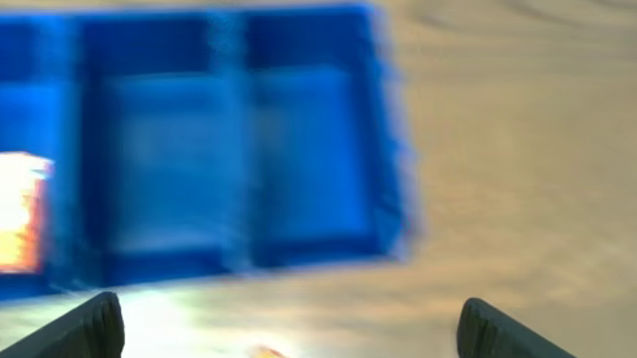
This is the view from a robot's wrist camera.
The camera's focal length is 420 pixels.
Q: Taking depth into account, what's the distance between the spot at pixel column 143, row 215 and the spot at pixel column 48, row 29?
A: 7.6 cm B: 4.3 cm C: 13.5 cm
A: C
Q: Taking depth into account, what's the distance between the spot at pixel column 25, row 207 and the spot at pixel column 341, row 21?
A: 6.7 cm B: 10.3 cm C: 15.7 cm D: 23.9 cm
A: D
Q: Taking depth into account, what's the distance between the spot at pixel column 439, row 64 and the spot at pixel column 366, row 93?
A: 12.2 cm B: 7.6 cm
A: A
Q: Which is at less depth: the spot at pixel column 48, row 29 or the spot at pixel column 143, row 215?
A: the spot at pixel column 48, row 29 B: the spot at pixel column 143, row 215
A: A
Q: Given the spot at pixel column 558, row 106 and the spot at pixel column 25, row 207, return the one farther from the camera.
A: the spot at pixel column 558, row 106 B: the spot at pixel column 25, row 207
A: A
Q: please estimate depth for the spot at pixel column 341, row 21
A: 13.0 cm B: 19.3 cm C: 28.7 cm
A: C
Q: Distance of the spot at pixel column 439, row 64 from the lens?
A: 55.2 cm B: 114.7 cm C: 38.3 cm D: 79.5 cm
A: C
